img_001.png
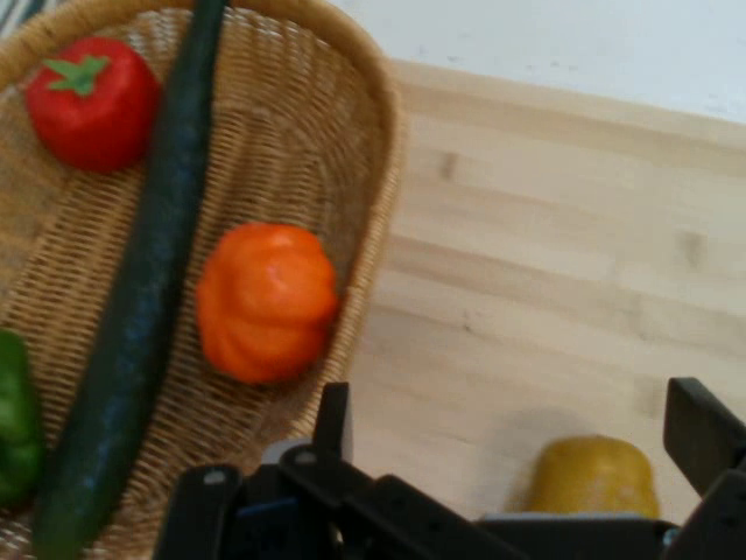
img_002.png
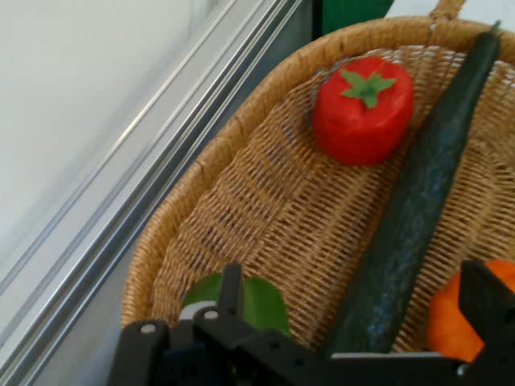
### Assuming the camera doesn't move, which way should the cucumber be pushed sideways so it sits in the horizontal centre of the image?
Left.

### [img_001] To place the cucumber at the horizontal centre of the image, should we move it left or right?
Right.

